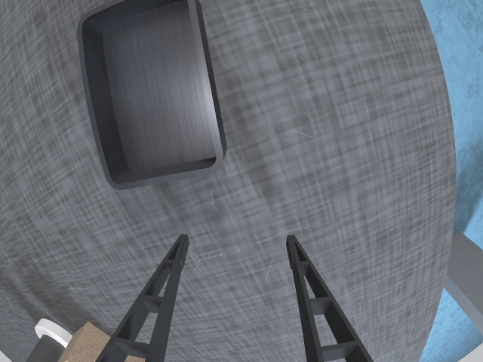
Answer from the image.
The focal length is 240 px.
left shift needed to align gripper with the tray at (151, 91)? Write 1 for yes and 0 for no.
1
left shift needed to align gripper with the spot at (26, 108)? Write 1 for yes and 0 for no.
1
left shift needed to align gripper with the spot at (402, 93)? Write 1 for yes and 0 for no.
0
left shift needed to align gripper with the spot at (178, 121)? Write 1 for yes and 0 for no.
1
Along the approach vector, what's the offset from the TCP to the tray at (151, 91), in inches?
Measured along the approach axis, the fingertips are short of the tray at (151, 91) by 1.3 in.
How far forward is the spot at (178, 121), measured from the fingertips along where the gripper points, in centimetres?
Along the tool axis, the spot at (178, 121) sits beyond the tool tip by 2.8 cm.
